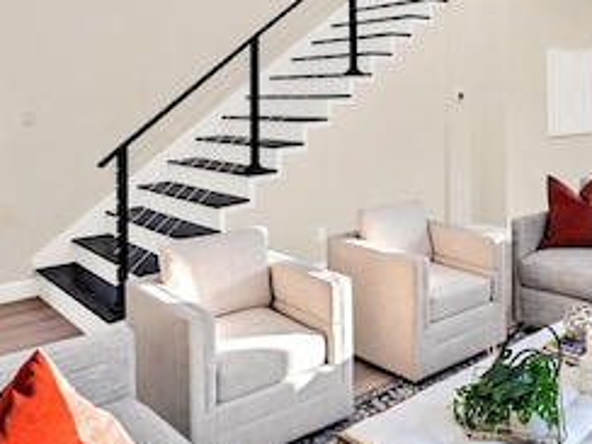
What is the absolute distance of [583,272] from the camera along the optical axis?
12.4ft

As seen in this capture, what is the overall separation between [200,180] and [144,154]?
73cm

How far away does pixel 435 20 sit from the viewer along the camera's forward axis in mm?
5533

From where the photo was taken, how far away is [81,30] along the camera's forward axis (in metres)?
5.29

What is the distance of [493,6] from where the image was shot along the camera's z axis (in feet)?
18.5

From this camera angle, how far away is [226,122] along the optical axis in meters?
5.94

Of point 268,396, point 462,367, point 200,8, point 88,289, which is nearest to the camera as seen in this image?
point 268,396

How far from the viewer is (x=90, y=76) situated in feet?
17.7

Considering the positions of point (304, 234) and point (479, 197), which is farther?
point (479, 197)

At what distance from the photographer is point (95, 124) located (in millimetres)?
5481

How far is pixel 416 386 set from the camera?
11.7 feet

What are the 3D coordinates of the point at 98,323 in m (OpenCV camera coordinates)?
(-1.07, 0.53, 4.31)

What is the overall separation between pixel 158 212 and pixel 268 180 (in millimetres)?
969

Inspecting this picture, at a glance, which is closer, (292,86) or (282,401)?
(282,401)

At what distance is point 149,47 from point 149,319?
3.08 meters

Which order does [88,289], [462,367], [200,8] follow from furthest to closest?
1. [200,8]
2. [88,289]
3. [462,367]

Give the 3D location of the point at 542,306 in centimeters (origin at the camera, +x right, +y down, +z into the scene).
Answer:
(148, 50, 403)

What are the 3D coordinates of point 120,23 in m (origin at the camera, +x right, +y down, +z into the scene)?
(-1.32, -1.55, 5.43)

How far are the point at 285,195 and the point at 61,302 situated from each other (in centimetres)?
155

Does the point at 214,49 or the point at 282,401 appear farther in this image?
the point at 214,49

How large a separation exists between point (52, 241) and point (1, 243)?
33cm

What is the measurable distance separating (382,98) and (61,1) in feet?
7.99

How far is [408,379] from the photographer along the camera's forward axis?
3.59 meters
